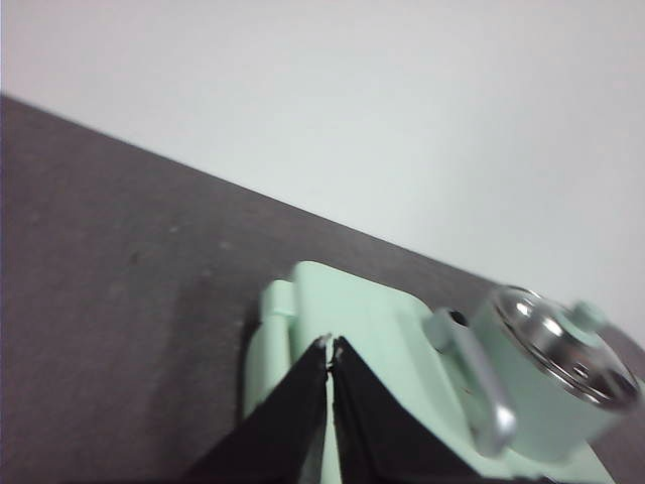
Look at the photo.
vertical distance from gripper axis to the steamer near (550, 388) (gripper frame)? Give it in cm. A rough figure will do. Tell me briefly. Looks like 18cm down.
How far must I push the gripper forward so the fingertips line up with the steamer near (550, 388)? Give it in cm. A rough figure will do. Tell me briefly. Roughly 22cm ahead of the tips.
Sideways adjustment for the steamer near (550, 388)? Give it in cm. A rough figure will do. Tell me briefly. Approximately 18cm to the right.
